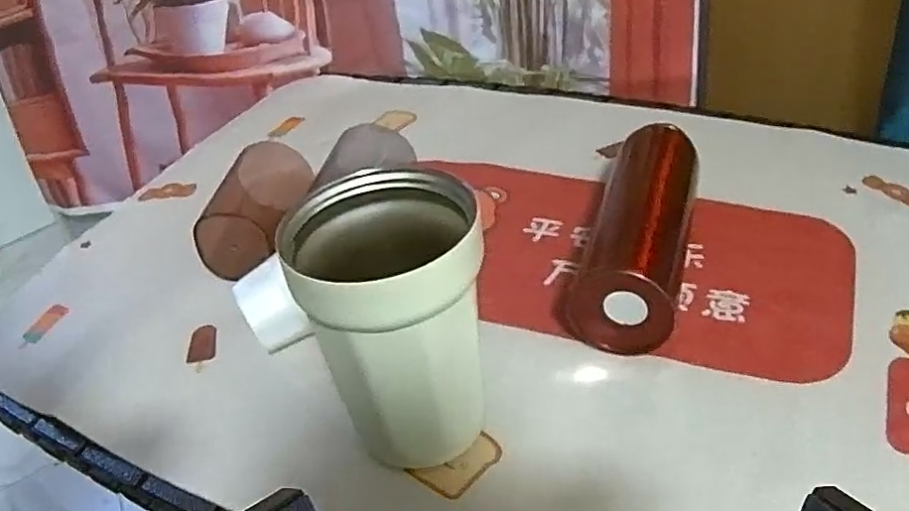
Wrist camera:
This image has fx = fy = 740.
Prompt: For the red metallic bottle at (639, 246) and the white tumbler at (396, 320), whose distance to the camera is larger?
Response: The red metallic bottle.

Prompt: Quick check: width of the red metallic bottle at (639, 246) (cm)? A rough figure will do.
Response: 6 cm.

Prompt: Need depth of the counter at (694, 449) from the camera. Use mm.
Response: 382 mm.

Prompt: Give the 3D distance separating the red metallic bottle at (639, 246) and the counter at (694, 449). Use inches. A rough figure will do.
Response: 5 in.

